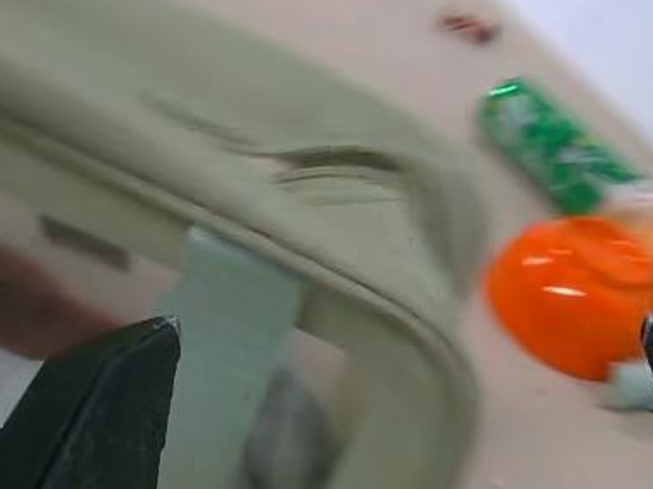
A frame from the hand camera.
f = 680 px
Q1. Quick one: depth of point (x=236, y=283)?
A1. 13.8 cm

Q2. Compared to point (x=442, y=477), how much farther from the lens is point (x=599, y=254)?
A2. 23.1 cm

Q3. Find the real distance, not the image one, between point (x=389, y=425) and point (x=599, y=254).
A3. 27.6 cm

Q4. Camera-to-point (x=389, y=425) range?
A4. 14.6 cm

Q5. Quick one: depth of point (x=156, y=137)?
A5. 13.4 cm

